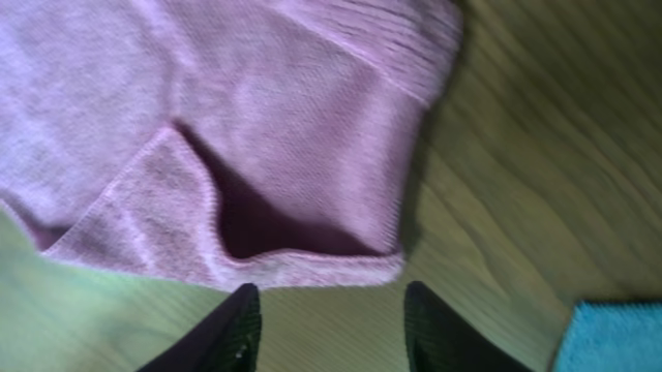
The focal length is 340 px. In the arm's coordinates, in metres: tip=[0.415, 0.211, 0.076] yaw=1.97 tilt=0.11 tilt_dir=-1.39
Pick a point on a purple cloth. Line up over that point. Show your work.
Purple cloth: at (210, 118)
Spot straight below the gripper: (344, 197)
Error right in the picture ≈ -0.068 m
Error up in the picture ≈ 0.034 m
Picture right, in the arm's axes = (cos(yaw), sin(yaw)) = (cos(1.97), sin(1.97)) = (-0.389, 0.921)
Picture up, in the arm's axes = (-sin(yaw), cos(yaw)) = (-0.921, -0.389)
Move = error right × picture right + error up × picture up = -0.068 × (-0.389, 0.921) + 0.034 × (-0.921, -0.389) = (-0.005, -0.076) m
Target = tip + move = (0.415, 0.211) + (-0.005, -0.076) = (0.410, 0.135) m
Length of the move = √((-0.005)² + (-0.076)²) = 0.076 m
Lined up to begin with (within 0.02 m)? 0.076 ≥ 0.02, so no
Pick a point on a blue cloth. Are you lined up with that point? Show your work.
Blue cloth: at (612, 341)
Spot straight below the gripper: (344, 197)
Error right in the picture ≈ 0.152 m
Error up in the picture ≈ -0.084 m
Picture right, in the arm's axes = (cos(yaw), sin(yaw)) = (cos(1.97), sin(1.97)) = (-0.389, 0.921)
Picture up, in the arm's axes = (-sin(yaw), cos(yaw)) = (-0.921, -0.389)
Move = error right × picture right + error up × picture up = 0.152 × (-0.389, 0.921) + (-0.084) × (-0.921, -0.389) = (0.018, 0.173) m
Target = tip + move = (0.415, 0.211) + (0.018, 0.173) = (0.433, 0.384) m
Length of the move = √(0.018² + 0.173²) = 0.174 m
Lined up (within 0.02 m)? 0.174 ≥ 0.02, so no
